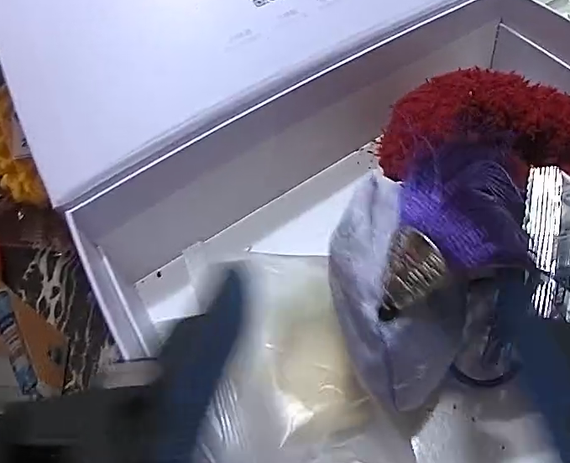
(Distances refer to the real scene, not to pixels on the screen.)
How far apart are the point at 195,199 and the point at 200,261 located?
2.9 cm

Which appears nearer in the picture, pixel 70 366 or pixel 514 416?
pixel 514 416

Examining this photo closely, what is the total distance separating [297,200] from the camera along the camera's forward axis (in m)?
0.22

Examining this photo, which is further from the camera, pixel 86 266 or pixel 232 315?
pixel 86 266

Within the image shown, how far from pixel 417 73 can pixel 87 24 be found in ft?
0.48

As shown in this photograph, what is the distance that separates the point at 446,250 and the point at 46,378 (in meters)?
0.15

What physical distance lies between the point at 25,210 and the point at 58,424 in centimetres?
18.7

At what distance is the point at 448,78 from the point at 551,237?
0.265 ft

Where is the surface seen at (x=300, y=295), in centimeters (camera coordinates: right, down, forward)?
(0.5, 2.1, 16.7)

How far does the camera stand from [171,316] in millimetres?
202

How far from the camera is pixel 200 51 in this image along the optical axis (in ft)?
0.60

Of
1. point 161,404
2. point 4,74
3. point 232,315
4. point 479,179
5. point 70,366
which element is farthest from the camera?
point 70,366

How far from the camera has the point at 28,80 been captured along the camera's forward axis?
175mm

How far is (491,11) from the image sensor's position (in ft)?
0.70

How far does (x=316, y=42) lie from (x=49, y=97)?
0.10 meters

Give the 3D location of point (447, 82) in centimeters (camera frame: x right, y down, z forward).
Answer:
(6.2, -5.6, 18.4)

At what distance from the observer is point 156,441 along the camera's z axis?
76 mm

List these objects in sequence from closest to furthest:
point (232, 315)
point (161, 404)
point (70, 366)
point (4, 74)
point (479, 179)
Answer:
point (161, 404) < point (232, 315) < point (479, 179) < point (4, 74) < point (70, 366)

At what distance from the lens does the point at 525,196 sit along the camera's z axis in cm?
15.0

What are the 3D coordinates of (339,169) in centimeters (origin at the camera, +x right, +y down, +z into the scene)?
(2.4, -2.8, 22.9)

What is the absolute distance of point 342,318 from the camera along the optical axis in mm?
152

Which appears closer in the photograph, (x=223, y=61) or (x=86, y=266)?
(x=86, y=266)

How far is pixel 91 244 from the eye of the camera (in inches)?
6.91
